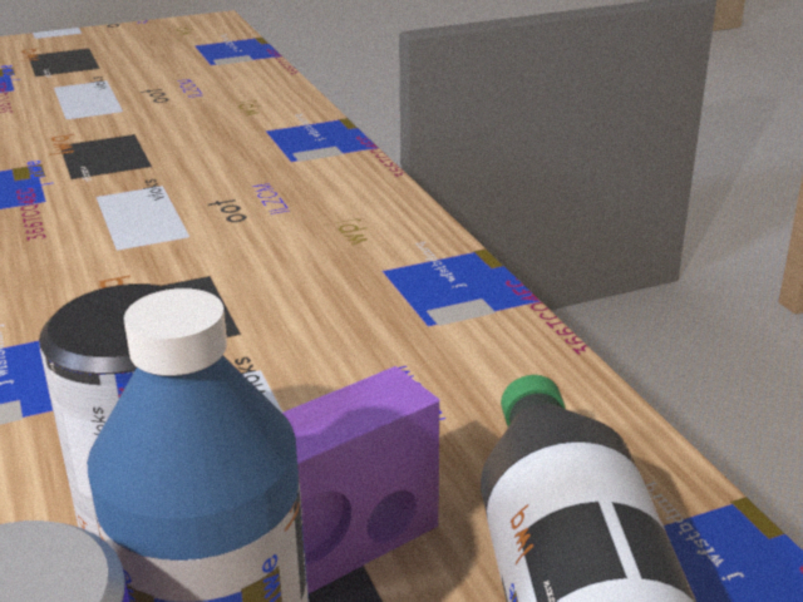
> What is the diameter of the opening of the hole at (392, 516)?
About 2.7 cm.
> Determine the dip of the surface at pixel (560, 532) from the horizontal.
About 26 degrees.
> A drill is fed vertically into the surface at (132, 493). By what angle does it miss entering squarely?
About 58 degrees.
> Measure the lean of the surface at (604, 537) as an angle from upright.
About 88 degrees.
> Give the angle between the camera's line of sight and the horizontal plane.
About 30 degrees.
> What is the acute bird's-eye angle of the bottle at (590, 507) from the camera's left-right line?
About 85 degrees.
